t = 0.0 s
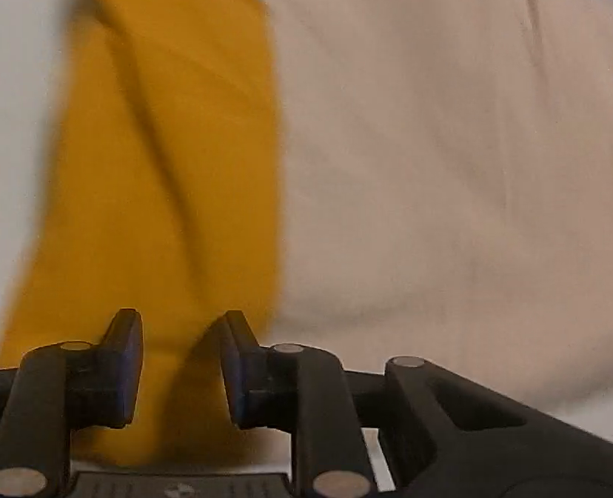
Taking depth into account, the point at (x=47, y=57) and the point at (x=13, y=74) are 0.017 meters apart.
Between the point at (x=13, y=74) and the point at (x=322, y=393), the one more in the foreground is the point at (x=322, y=393).
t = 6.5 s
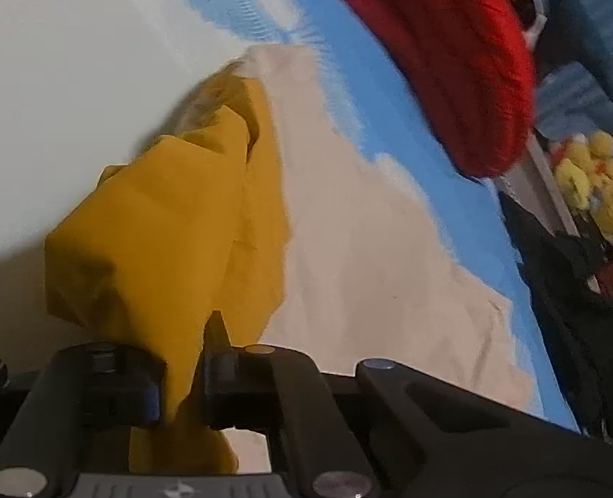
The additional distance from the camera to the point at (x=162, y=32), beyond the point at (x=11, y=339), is 0.172 meters.
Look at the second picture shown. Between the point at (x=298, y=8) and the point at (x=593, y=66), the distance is 0.736 meters.
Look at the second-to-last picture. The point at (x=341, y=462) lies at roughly 0.072 meters from the camera.
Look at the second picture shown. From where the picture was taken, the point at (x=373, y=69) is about 0.796 meters away.
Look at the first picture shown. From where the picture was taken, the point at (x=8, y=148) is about 0.181 meters away.
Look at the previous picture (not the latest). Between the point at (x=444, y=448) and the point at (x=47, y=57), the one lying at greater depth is the point at (x=47, y=57).
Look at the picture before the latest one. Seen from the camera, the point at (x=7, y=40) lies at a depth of 0.190 meters.
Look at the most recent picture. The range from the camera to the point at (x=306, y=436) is 0.078 meters.
